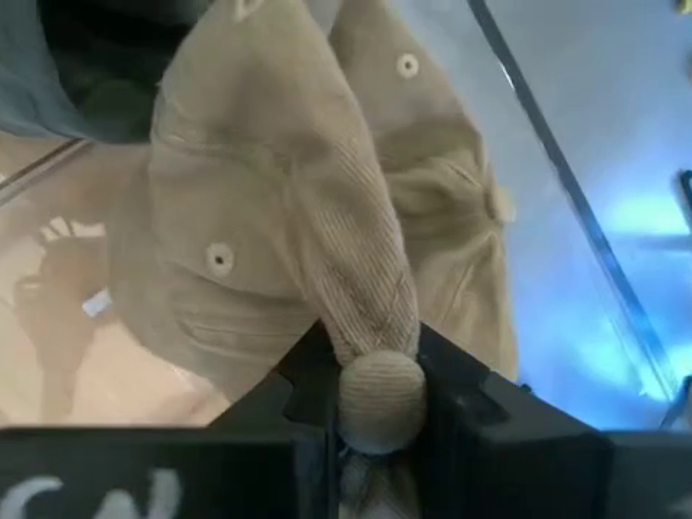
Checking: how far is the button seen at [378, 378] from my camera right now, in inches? 3.0
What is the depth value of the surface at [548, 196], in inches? 72.7
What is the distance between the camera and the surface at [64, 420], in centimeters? 25.9
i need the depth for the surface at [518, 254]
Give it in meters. 1.773
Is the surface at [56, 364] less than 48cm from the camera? Yep
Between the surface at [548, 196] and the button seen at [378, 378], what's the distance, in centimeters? 194.4
